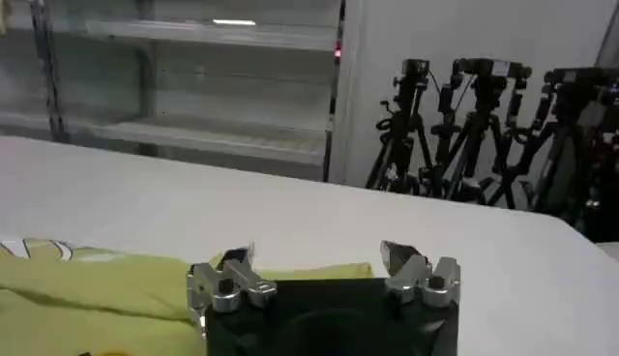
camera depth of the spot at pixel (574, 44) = 133.6 cm.
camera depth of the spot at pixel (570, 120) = 105.3 cm.
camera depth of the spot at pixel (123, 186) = 52.2 cm.
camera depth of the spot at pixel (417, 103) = 99.6 cm.
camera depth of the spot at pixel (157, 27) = 104.1 cm.
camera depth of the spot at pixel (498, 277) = 36.0 cm.
